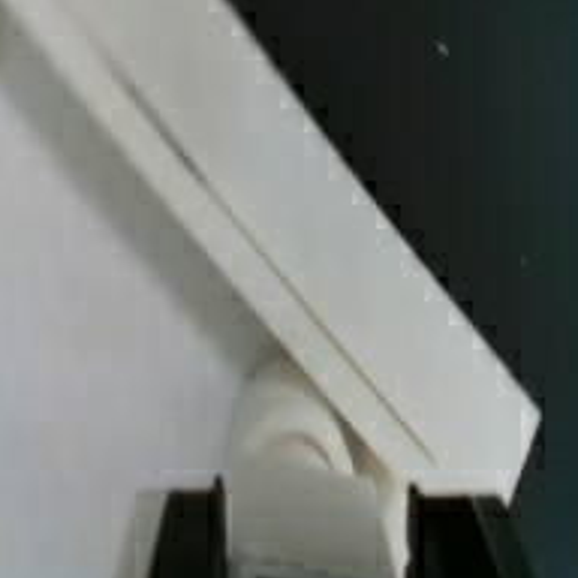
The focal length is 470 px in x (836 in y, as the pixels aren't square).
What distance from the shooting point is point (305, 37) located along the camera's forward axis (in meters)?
0.134

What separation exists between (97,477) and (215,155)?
0.224ft

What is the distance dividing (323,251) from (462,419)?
0.137 feet

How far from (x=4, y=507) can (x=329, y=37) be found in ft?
0.390

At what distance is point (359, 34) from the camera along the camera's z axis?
13.6 centimetres

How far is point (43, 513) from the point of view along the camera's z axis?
0.448 feet

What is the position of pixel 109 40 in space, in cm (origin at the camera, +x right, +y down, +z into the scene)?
(-3.8, -3.0, 10.2)

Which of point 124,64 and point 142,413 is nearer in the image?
point 124,64

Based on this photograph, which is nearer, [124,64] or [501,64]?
[124,64]

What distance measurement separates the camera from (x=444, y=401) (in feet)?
0.380

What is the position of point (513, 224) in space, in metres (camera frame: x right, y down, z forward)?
(0.068, -0.011, 0.145)

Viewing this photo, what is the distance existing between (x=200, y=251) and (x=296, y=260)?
36 mm

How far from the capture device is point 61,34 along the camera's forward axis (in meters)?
0.101

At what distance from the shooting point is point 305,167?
10.7 centimetres

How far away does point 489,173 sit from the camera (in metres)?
0.143

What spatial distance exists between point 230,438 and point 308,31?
0.225ft

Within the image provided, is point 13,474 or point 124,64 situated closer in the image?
point 124,64

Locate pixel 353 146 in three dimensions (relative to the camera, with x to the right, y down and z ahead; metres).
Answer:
(0.019, -0.023, 0.138)

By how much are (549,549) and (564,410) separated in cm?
2.6

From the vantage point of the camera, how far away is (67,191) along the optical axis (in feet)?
0.424

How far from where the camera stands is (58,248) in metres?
0.130
